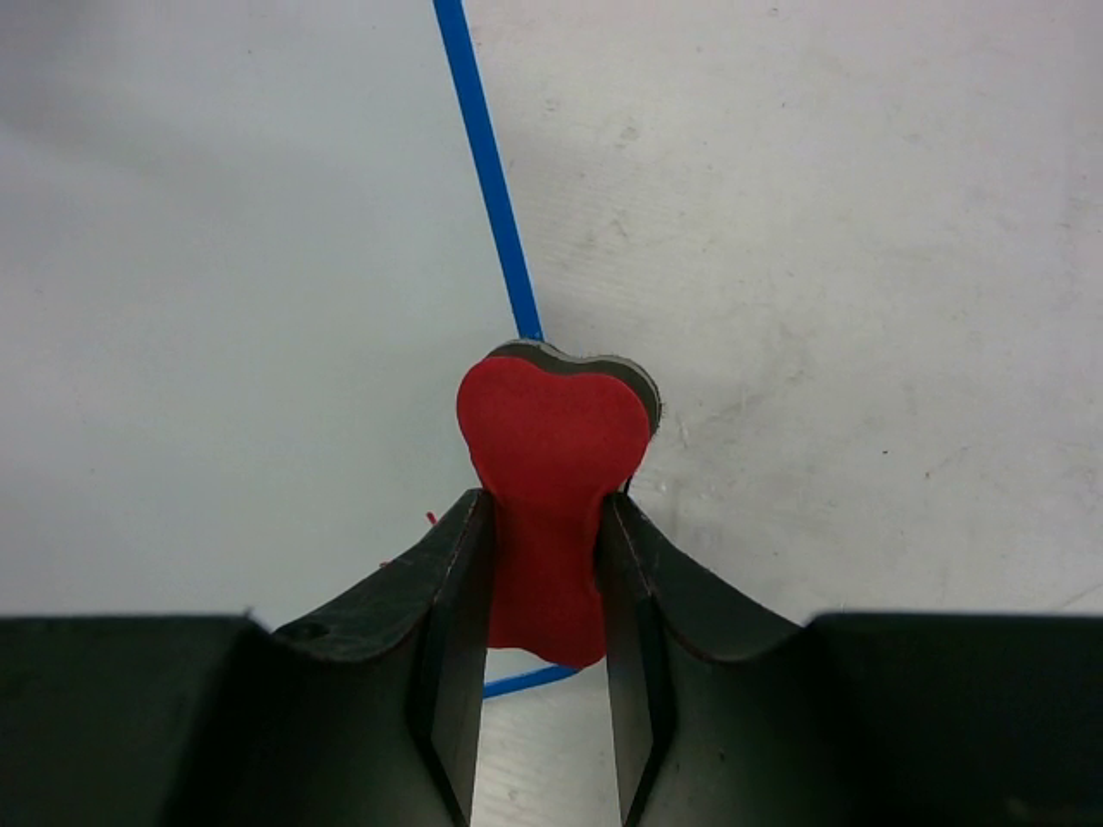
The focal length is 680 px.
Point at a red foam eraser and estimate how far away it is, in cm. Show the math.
Location: (557, 426)
Endpoints: (502, 647), (569, 356)
Span in the image = √((569 - 502)² + (647 - 356)²) = 299 px
Physical span ≈ 6.4 cm
Depth = focal length · physical span / span in the image = 680 · 6.4 / 299 = 14.6 cm
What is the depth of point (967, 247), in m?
0.267
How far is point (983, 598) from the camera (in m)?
0.234
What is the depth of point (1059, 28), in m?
0.289
